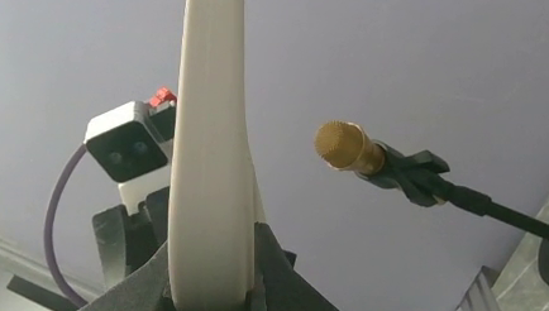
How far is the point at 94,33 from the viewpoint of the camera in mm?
797

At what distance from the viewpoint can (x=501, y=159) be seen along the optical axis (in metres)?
0.76

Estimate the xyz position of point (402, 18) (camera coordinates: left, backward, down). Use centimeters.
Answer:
(-16.6, -72.7, -17.9)

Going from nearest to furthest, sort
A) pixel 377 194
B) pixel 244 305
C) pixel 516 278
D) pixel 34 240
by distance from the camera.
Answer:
pixel 244 305
pixel 516 278
pixel 377 194
pixel 34 240

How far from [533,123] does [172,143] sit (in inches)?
22.05

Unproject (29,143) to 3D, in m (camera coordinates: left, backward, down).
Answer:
(0.395, -0.865, -0.019)

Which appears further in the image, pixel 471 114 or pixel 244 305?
pixel 471 114

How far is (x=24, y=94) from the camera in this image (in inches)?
33.14

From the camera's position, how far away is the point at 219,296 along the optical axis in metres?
0.09

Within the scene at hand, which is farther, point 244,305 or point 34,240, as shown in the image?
point 34,240

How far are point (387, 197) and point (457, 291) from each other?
0.18 metres

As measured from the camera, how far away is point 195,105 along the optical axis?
0.341ft

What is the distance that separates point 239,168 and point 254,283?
0.02 meters

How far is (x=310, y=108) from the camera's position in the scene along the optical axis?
30.65 inches

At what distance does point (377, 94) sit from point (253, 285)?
0.69m

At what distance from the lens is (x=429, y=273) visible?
82.2 centimetres

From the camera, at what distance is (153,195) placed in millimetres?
341

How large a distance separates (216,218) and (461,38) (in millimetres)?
696

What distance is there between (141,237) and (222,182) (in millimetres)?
245

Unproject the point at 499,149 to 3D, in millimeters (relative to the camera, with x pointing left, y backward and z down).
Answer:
(-301, -753, -7)

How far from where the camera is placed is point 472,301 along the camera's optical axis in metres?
0.80

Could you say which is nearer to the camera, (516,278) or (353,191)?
(516,278)

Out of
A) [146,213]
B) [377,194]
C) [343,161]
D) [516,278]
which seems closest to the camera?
[146,213]
